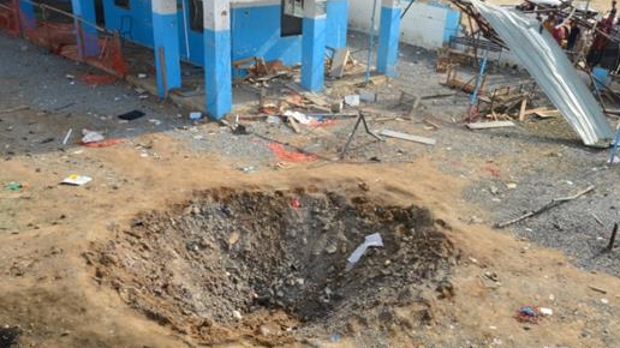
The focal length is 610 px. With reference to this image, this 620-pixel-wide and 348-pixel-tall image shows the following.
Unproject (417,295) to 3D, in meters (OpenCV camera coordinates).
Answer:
(1.27, 1.44, 7.07)

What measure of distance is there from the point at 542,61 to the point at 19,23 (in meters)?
13.7

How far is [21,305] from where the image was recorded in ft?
22.4

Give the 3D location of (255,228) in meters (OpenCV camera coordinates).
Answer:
(-0.78, 0.79, 8.91)

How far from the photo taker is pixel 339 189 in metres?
9.31

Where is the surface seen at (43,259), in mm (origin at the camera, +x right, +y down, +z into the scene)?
(-3127, 1012, 7503)

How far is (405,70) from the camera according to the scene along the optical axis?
53.1 feet

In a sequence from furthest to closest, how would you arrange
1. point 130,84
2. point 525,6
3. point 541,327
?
point 525,6, point 130,84, point 541,327

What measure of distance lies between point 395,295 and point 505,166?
4.53 meters

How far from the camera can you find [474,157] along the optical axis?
11.0 meters

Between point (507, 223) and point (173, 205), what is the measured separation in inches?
192

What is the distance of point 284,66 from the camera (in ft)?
49.9

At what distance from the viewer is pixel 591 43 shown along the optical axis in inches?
598

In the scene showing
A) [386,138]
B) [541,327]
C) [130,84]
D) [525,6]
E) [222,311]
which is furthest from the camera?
[525,6]

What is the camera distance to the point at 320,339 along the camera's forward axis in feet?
22.4

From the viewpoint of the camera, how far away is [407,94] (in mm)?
14251

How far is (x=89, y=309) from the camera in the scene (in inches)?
265

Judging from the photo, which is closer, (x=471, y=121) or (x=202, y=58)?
(x=471, y=121)

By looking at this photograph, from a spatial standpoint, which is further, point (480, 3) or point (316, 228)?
point (480, 3)

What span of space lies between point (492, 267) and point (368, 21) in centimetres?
1320

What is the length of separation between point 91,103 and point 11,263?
5987mm

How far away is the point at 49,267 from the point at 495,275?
17.6 feet

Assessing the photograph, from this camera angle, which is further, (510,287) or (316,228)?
(316,228)
